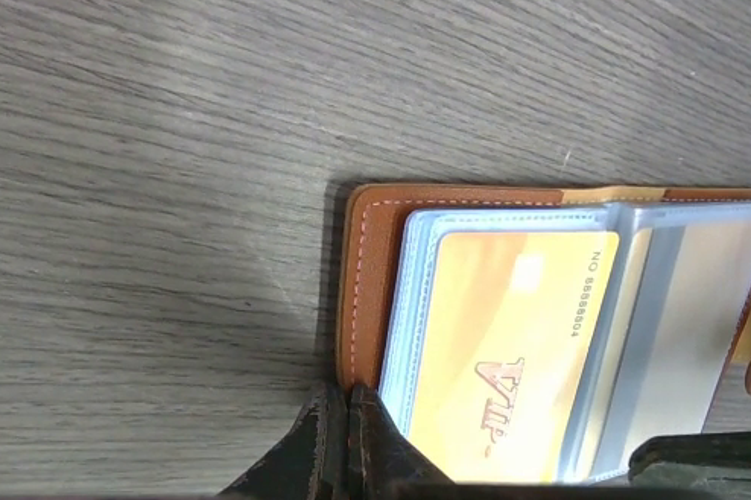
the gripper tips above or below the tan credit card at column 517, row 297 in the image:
below
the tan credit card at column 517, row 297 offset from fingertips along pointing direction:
2.2 cm
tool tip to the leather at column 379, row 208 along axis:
2.3 cm
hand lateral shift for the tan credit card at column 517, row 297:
right: 4.4 cm
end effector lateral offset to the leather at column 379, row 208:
right: 0.8 cm
